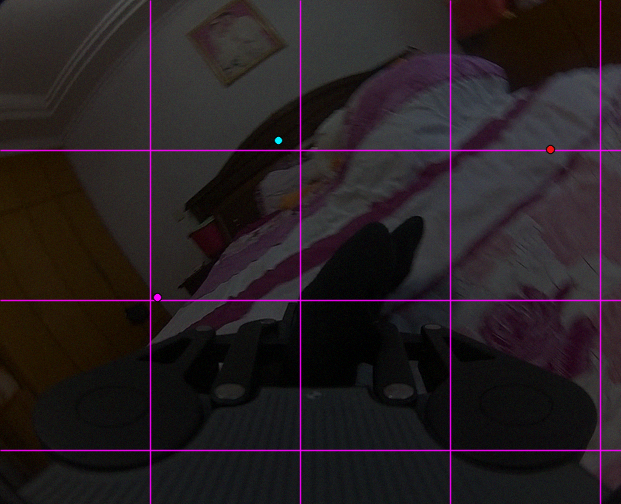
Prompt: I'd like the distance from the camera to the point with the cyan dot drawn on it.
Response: 2.04 m

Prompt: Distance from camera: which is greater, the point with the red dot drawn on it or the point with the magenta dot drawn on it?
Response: the point with the magenta dot drawn on it

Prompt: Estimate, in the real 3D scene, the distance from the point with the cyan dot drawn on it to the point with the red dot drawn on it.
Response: 1.96 m

